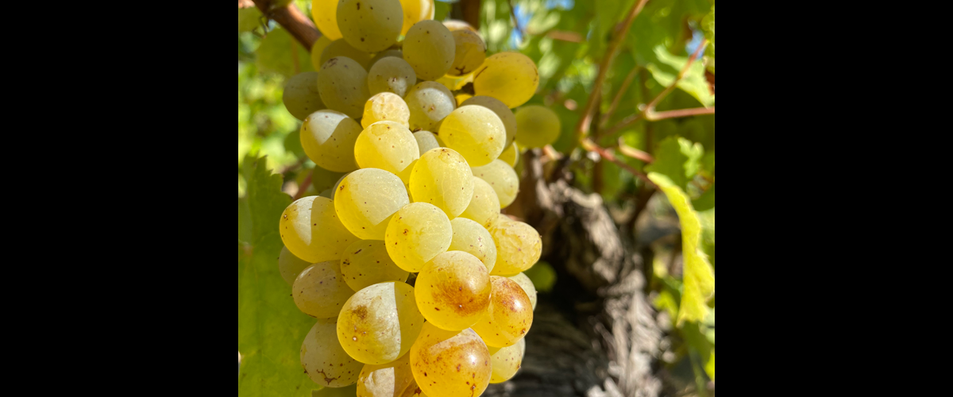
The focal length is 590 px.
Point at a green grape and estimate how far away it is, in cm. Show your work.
Location: (380, 323)
Endpoints: (347, 352), (413, 293)
Size in pixels = √((413 - 347)² + (352 - 293)²) = 89 px
Actual size ≈ 1.6 cm
Depth = focal length × actual size / size in pixels = 590 × 1.6 / 89 = 10.6 cm
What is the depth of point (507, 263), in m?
0.126
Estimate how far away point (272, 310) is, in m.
0.145
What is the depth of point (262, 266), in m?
0.153
